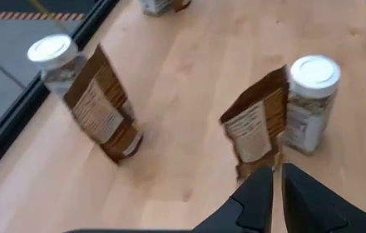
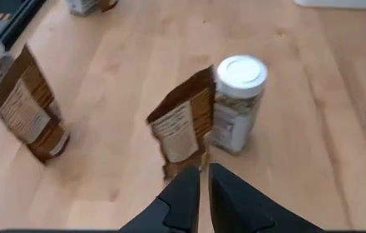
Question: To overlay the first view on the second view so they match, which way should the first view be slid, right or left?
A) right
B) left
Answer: B

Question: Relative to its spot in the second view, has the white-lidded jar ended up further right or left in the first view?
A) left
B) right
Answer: B

